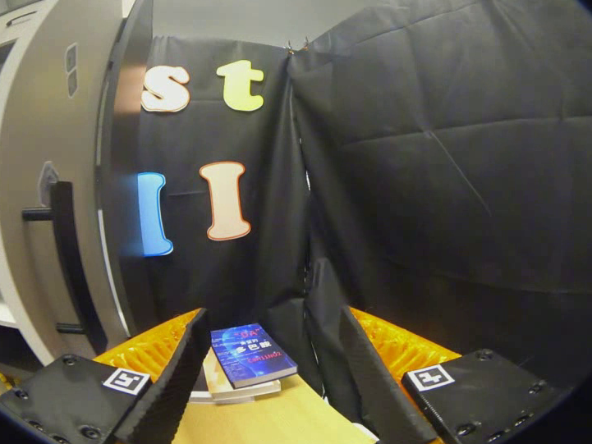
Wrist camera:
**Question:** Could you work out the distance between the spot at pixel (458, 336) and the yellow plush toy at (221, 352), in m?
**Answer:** Not found.

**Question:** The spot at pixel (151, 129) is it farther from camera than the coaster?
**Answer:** No coaster visible.

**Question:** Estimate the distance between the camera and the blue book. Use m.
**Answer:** 0.613

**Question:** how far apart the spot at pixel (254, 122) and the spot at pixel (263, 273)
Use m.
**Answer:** 0.697

